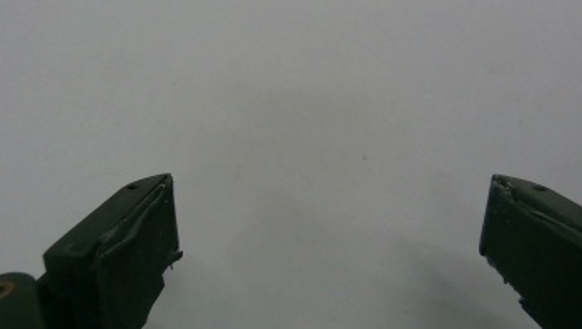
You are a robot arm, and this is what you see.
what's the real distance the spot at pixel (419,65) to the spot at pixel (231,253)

11.8 centimetres

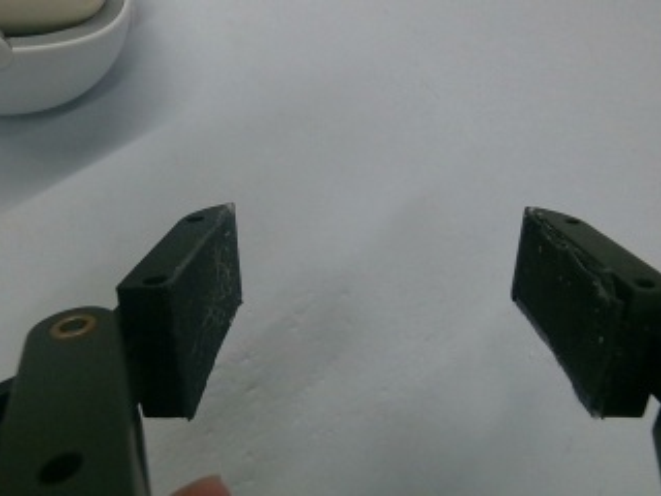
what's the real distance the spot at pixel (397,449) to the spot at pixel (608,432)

6.5 centimetres

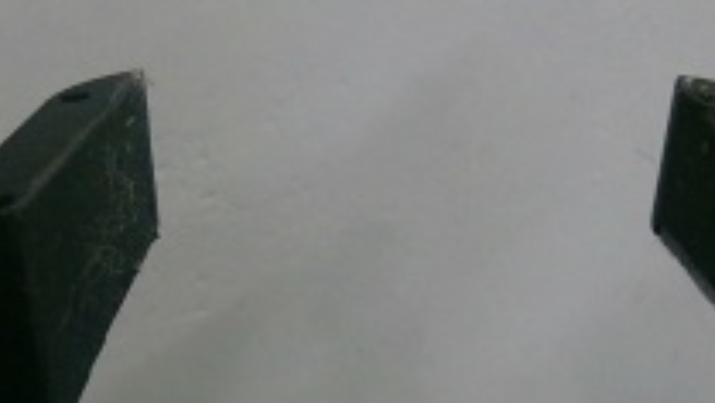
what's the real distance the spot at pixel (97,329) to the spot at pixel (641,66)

14.9 centimetres

